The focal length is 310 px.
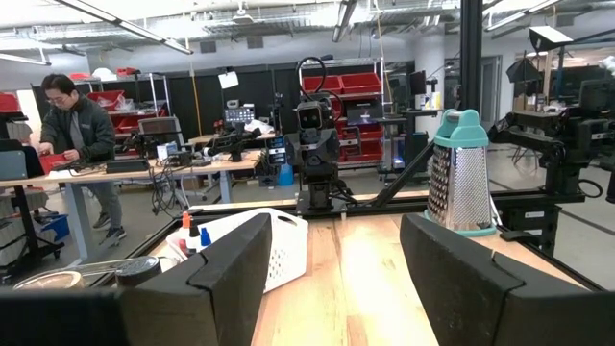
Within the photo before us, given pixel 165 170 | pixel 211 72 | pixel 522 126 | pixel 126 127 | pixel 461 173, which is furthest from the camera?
pixel 211 72

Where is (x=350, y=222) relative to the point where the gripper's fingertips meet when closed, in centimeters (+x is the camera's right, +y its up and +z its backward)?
(8.4, -9.0, -62.1)

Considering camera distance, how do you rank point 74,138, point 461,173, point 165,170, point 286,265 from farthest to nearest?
point 74,138 → point 165,170 → point 461,173 → point 286,265

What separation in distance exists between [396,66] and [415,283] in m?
5.164

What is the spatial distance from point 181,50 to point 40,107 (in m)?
2.173

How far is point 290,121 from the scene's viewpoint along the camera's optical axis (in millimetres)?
4707

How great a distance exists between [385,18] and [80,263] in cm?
474.0

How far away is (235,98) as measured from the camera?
15.305ft

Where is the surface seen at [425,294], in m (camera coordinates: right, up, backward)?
(0.033, -0.034, -0.089)

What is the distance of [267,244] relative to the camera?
0.338 ft

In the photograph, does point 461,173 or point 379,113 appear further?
point 379,113

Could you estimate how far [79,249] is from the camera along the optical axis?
2519 mm

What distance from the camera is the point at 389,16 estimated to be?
14.872 feet

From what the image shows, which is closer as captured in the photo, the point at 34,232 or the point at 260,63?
the point at 34,232

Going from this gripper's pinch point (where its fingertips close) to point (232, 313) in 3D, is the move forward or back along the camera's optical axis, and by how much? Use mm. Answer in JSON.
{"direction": "back", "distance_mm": 40}

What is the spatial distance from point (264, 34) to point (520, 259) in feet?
16.512

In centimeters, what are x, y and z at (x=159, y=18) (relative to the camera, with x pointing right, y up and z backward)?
(-211.4, 219.8, -431.8)

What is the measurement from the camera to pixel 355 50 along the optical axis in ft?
16.178

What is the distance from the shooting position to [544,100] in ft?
13.525

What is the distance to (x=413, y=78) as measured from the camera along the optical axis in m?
3.820

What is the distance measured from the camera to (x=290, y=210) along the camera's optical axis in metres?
0.833

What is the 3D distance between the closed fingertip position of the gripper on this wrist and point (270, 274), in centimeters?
37.7

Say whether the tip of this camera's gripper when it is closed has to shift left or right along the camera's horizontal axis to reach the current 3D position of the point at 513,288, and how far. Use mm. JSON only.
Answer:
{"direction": "right", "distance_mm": 28}

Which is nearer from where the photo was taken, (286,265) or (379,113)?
(286,265)

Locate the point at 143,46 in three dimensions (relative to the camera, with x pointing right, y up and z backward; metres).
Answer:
(-2.643, 2.051, -4.902)

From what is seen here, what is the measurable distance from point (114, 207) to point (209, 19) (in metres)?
2.988

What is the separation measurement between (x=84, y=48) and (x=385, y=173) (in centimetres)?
503.2
